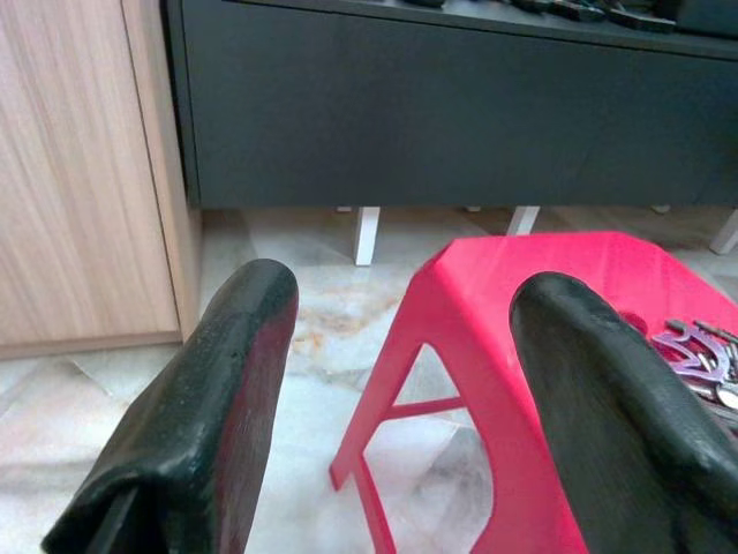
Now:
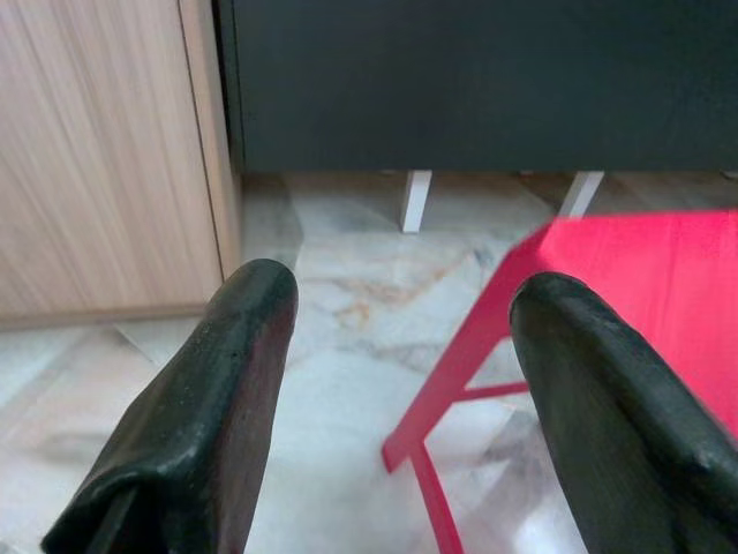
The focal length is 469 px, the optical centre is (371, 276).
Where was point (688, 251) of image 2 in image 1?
[570, 263]
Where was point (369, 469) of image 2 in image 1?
[317, 487]
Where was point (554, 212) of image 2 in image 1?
hidden
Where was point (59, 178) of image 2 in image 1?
[16, 212]
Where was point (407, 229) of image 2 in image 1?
[360, 262]
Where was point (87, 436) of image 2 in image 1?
[34, 466]
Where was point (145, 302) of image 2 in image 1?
[100, 332]
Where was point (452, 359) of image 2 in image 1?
[382, 370]
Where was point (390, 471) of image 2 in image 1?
[337, 489]
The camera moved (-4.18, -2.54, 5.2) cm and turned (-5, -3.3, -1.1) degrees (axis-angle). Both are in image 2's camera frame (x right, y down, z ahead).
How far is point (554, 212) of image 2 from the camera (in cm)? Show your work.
Match in image 1: hidden, so can't triangulate
Depth ≈ 121.8 cm
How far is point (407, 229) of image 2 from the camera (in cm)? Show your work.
Match in image 1: (360, 262)
Lens distortion: small
Without the rotation = (360, 262) rotated by (5, 3.3, 1.1) degrees = (388, 221)
Shift in x = 388 - 407 = -19 px
Pixels from centre = 388 - 371 = 17 px
Depth = (focal length × move right - pixels from centre × move ahead) / shift = (469 × (-4.18) - 17 × 5.2) / (-19) = (-1960.42 - 88.4) / (-19) = -2048.82 / (-19) = 107.8 cm
